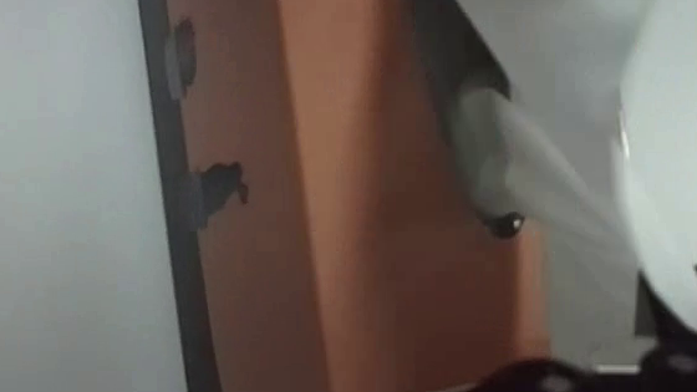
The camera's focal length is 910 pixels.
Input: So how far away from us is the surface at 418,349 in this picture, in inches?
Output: The camera is 9.4 inches from the surface at 418,349.
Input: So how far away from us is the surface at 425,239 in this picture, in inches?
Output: The camera is 9.7 inches from the surface at 425,239.
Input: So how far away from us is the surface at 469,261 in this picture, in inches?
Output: The camera is 9.9 inches from the surface at 469,261.
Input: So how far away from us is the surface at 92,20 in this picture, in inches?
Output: The camera is 13.7 inches from the surface at 92,20.
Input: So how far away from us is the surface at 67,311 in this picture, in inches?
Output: The camera is 12.8 inches from the surface at 67,311.
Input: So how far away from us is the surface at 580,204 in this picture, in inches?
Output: The camera is 6.6 inches from the surface at 580,204.
